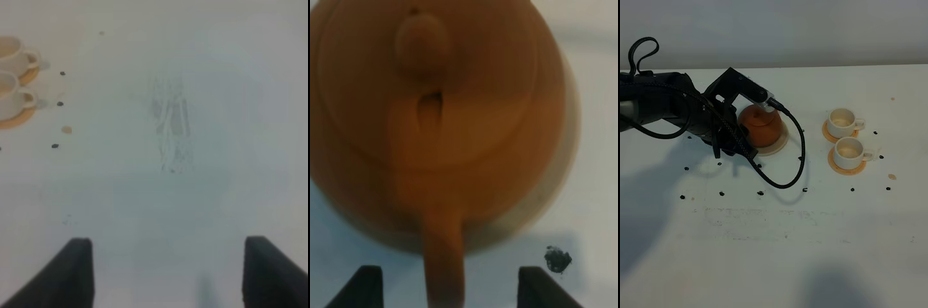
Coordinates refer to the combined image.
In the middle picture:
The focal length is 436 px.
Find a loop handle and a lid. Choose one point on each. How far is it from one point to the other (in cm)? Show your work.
Loop handle: pixel (445, 238), depth ≈ 11.4 cm
Lid: pixel (424, 80), depth ≈ 11.0 cm
Gap across the image ≈ 4.1 cm
Depth gap = 11.4 - 11.0 = 0.4 cm
Straight-line distance = √(gap across the image² + depth gap²) = √(4.1² + 0.4²) = 4.1 cm
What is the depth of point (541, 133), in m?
0.122
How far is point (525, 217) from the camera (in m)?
0.175
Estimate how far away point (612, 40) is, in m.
0.184
